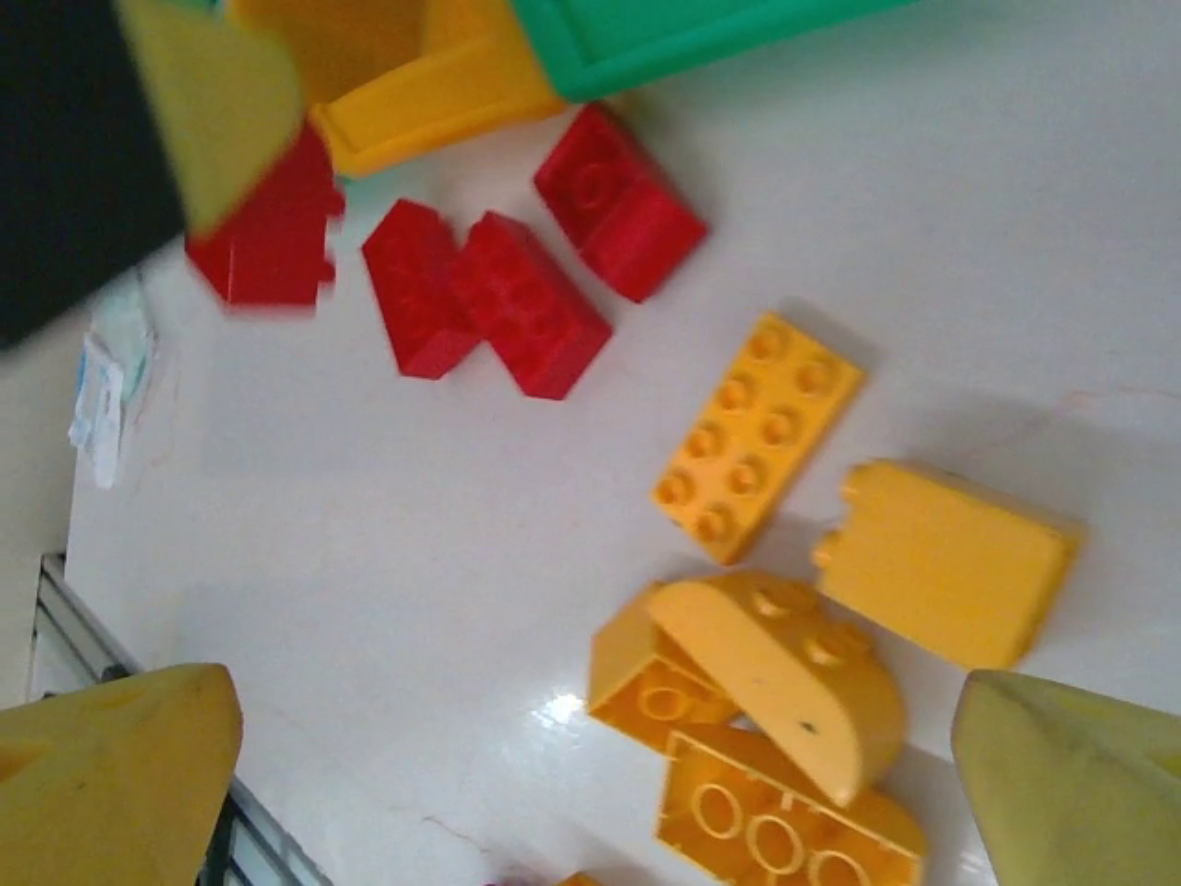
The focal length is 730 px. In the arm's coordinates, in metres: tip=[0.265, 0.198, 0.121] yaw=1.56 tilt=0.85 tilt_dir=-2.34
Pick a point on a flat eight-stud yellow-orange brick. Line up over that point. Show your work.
Flat eight-stud yellow-orange brick: at (757, 434)
Spot straight below the gripper: (880, 606)
Gap right in the picture ≈ -0.026 m
Gap up in the picture ≈ 0.043 m
Picture right, in the arm's axes = (cos(yaw), sin(yaw)) = (cos(1.56), sin(1.56)) = (0.011, 1.000)
Picture up, in the arm's axes = (-sin(yaw), cos(yaw)) = (-1.000, 0.011)
Move = gap right × picture right + gap up × picture up = -0.026 × (0.011, 1.000) + 0.043 × (-1.000, 0.011) = (-0.043, -0.026) m
Goal = tip + move = (0.265, 0.198) + (-0.043, -0.026) = (0.222, 0.172) m
Distance to move = √((-0.043)² + (-0.026)²) = 0.050 m
Lined up before the move (within 0.02 m)? 0.050 ≥ 0.02, so no
